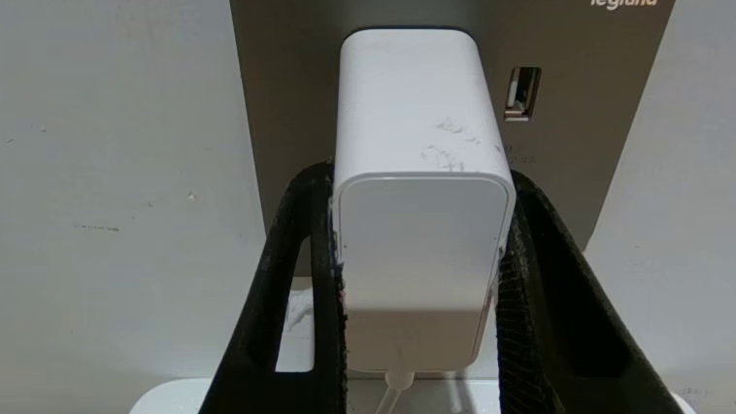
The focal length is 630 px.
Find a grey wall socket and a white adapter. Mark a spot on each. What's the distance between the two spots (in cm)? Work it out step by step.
Grey wall socket: at (527, 1), depth ~ 11.9 cm
White adapter: at (423, 195), depth ~ 10.1 cm
Difference in the image plane ~ 4.3 cm
Depth difference = 11.9 - 10.1 = 1.8 cm
Distance = sqrt(difference in the image plane**2 + depth difference**2) = sqrt(4.3**2 + 1.8**2) = 4.7 cm
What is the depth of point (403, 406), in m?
0.219
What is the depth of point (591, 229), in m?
0.163
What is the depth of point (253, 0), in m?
0.118
